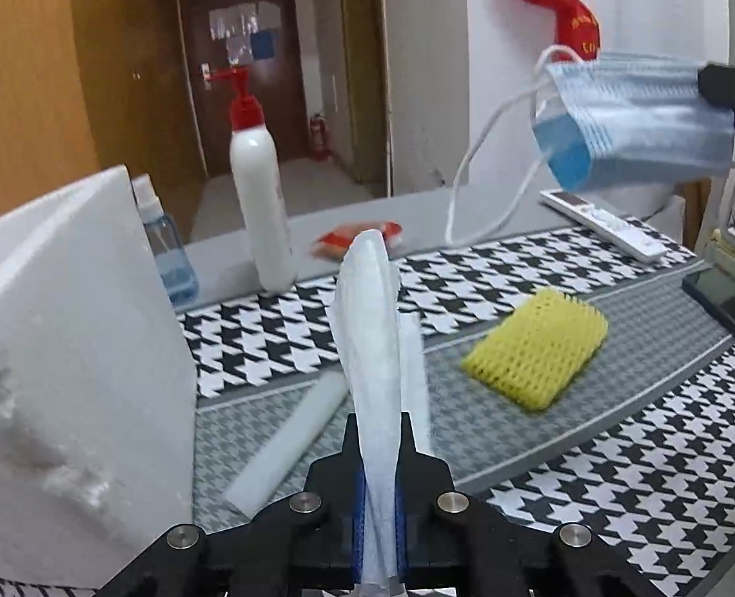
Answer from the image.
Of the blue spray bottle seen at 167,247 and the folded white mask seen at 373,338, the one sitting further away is the blue spray bottle.
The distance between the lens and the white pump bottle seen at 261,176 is 29.9 cm.
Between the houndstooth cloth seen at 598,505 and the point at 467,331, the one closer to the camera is the houndstooth cloth seen at 598,505.
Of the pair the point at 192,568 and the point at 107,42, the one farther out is the point at 107,42.
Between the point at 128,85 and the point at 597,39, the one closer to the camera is the point at 597,39.
